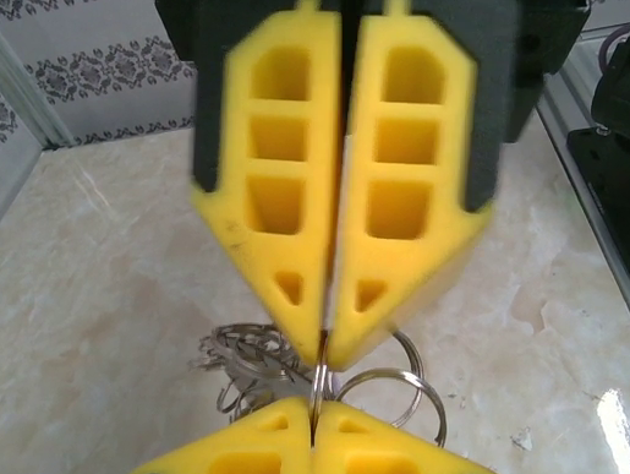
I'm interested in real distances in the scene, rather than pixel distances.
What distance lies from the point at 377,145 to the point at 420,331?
34.1 centimetres

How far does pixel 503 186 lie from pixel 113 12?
56.7cm

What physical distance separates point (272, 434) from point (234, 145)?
0.163ft

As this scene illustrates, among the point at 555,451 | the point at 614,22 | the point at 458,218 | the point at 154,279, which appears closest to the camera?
the point at 458,218

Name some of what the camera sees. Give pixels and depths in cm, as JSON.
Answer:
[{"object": "bright glare", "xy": [629, 437], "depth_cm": 31.7}]

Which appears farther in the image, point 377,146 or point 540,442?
point 540,442

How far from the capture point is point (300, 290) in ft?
0.282

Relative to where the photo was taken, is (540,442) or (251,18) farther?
(540,442)

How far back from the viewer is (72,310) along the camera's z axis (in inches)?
19.87

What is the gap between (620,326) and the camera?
14.57 inches

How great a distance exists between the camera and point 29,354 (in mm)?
475

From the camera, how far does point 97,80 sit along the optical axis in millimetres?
744

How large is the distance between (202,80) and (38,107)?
2.687ft

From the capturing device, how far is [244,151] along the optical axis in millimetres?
87

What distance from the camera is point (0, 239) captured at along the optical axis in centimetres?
62.0

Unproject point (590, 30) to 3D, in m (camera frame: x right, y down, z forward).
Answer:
(0.368, -0.277, 0.649)

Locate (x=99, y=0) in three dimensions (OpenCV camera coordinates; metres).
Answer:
(-0.294, -0.322, 0.657)

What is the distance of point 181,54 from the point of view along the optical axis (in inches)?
5.08
